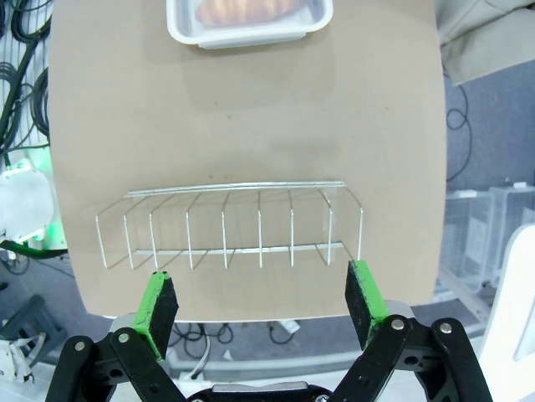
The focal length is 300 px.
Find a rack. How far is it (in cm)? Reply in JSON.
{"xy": [314, 225], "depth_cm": 41.1}
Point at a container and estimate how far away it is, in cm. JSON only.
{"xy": [292, 20], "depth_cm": 34.5}
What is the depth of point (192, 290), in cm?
43.5
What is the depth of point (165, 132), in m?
0.39
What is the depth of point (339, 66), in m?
0.36
